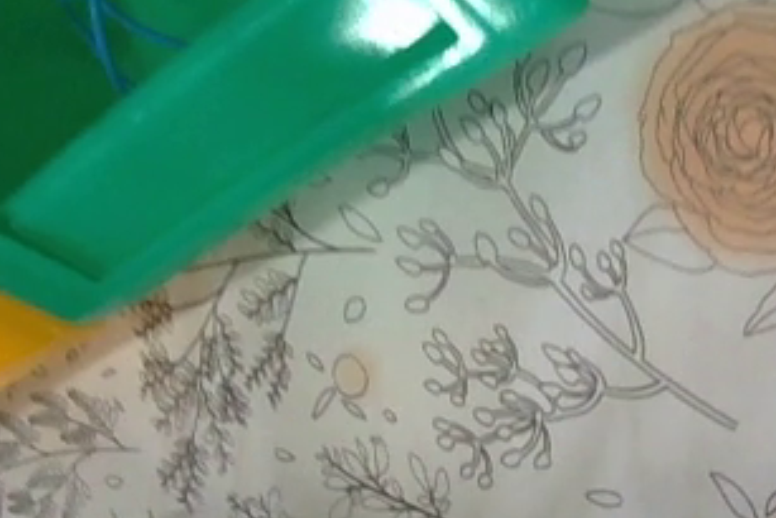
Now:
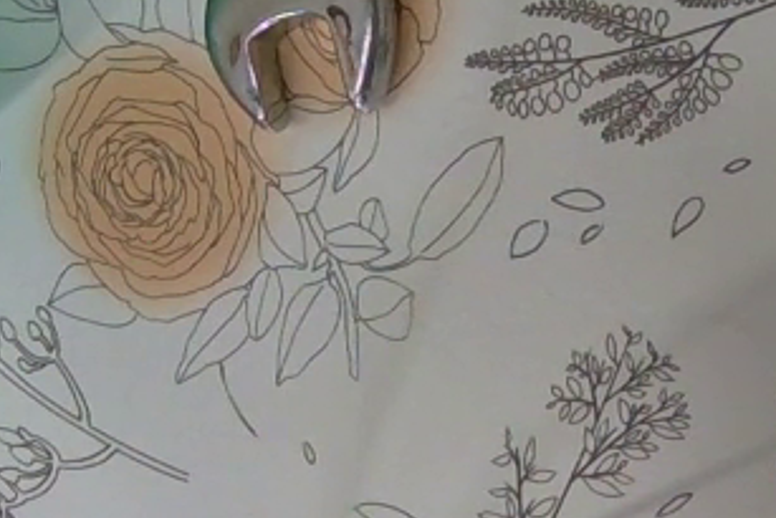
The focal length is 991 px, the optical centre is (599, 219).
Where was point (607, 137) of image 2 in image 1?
out of view
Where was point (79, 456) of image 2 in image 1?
[626, 385]
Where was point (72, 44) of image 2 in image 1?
out of view
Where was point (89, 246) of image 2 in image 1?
[678, 191]
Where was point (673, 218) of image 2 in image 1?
out of view
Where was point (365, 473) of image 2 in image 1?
out of view
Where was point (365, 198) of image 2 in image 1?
out of view
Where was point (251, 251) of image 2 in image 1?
out of view
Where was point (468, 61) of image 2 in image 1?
out of view
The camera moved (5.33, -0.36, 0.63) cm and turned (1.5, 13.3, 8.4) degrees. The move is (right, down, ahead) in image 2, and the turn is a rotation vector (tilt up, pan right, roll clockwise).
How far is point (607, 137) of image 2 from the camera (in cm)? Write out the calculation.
In image 1: out of view, so can't triangulate
Estimated depth ~ 12.7 cm
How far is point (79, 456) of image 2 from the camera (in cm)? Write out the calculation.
In image 1: (626, 385)
Lens distortion: small
With the camera's turn undone = (626, 385) rotated by (-1.5, -13.3, -8.4) degrees = (420, 426)
Disparity in x = 420 - 79 = 341 px
Pixels from centre = 420 - 599 = -179 px
Depth = (focal length * move right - pixels from centre * move ahead) / disparity = (991 * 5.33 - (-179) * 0.63) / 341 = (5282.03 - (-112.77)) / 341 = 5394.8 / 341 = 15.8 cm
